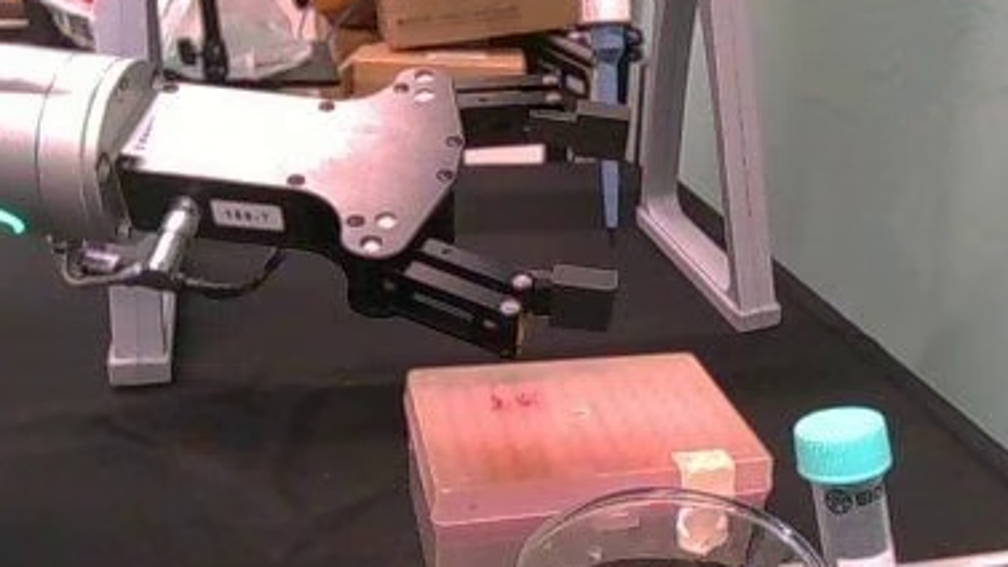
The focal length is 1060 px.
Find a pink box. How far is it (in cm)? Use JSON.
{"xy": [514, 439], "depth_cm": 35.8}
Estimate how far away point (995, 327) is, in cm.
101.6
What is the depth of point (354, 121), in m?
0.319
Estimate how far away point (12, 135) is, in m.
0.294
